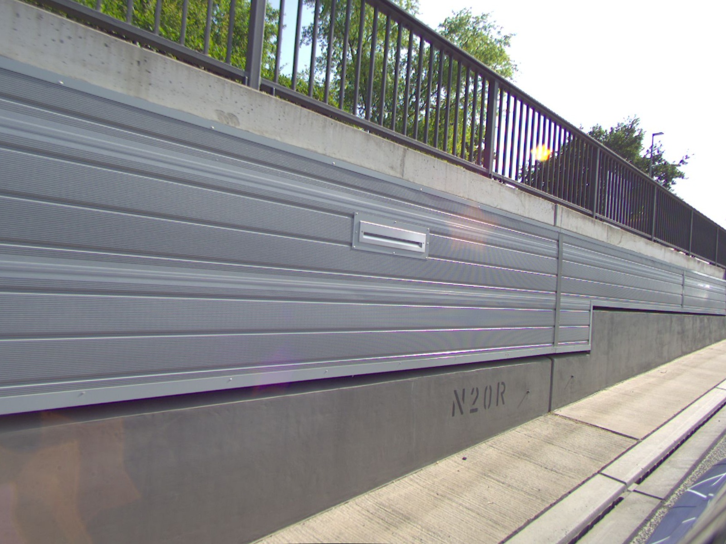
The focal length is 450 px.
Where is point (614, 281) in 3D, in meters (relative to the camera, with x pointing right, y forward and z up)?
(3.12, 5.80, -0.11)

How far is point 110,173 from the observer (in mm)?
1810

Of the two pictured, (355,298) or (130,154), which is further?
(355,298)

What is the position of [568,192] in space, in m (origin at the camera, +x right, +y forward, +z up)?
(2.36, 5.32, 0.88)

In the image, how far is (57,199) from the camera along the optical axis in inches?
66.3

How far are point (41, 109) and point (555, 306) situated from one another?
4511mm

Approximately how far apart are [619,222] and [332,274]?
18.0ft

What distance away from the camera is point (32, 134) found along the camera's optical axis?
1.63m

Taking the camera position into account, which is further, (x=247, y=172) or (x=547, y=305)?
(x=547, y=305)

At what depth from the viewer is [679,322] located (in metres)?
7.95

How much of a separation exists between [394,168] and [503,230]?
137 centimetres

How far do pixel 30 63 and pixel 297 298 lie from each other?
153cm

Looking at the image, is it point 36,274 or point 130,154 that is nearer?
point 36,274

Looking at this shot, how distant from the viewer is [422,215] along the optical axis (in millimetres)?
3229

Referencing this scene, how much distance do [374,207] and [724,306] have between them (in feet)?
36.0

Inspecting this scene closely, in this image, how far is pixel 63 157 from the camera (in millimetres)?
1709

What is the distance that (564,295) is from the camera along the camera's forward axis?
15.9 ft

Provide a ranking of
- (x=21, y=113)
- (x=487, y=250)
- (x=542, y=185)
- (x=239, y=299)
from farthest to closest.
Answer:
1. (x=542, y=185)
2. (x=487, y=250)
3. (x=239, y=299)
4. (x=21, y=113)

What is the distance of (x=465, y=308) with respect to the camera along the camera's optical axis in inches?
142

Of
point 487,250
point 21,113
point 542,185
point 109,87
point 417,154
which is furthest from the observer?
point 542,185

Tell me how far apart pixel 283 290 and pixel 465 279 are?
1719 millimetres

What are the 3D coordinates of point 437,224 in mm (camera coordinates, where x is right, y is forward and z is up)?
(545, 3332, 336)

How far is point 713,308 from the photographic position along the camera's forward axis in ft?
31.7
